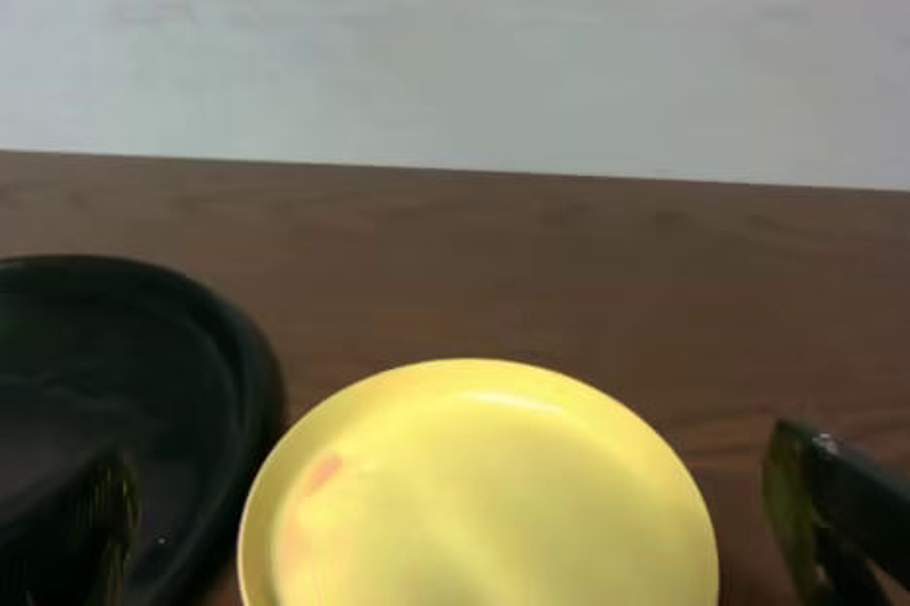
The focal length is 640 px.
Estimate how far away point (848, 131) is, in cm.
55.1
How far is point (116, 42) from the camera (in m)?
0.622
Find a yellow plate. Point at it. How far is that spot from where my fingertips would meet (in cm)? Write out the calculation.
Where the fingertips would meet: pixel (429, 484), depth: about 9.5 cm
Yellow plate: pixel (468, 487), depth: about 29.0 cm
Ahead = object depth - fingertip depth = 29.0 - 9.5 = 19.5 cm
Right of the fingertips: about 1.8 cm
Down from the fingertips: about 7.3 cm
Straight-line distance = sqrt(ahead^2 + right^2 + down^2) = sqrt(19.5^2 + 1.8^2 + 7.3^2) = 20.9 cm
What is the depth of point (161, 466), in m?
0.303
